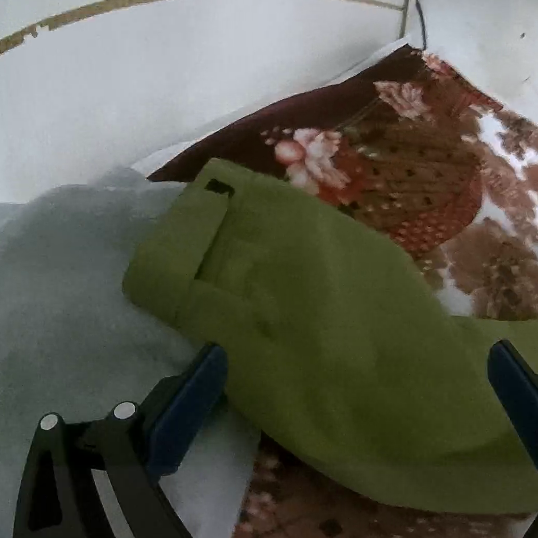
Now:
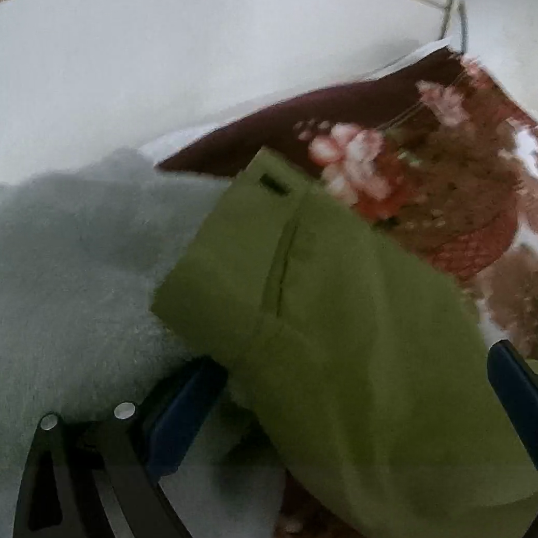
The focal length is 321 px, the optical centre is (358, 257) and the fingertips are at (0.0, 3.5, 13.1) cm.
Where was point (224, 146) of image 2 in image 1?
[198, 158]
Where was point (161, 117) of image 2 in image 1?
[147, 137]
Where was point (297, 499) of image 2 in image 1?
[272, 443]
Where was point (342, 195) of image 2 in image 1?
[304, 188]
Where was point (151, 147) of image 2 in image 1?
[141, 164]
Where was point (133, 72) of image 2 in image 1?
[120, 102]
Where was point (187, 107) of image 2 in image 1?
[168, 126]
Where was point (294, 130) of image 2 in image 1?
[261, 138]
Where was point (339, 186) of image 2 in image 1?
[301, 180]
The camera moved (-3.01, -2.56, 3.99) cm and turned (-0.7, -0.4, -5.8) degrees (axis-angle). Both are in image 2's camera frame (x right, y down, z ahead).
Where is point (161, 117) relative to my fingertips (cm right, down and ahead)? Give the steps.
Same point in image 1: (147, 137)
Lens distortion: too large to triangulate
Depth by eye: about 22.9 cm
Right of the camera: about -17.8 cm
Down from the camera: about -12.7 cm
Offset = (right, down, depth) - fingertips = (-17.8, -12.7, 22.9) - (0.0, 3.5, 13.1) = (-17.8, -16.2, 9.8) cm
Is that point where the fingertips would close? no
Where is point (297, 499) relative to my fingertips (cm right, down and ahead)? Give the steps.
Same point in image 1: (272, 443)
Lens distortion: too large to triangulate
Depth by eye: about 13.7 cm
Right of the camera: about -3.3 cm
Down from the camera: about 13.3 cm
Offset = (right, down, depth) - fingertips = (-3.3, 13.3, 13.7) - (0.0, 3.5, 13.1) = (-3.3, 9.8, 0.6) cm
Is that point where the fingertips would close? no
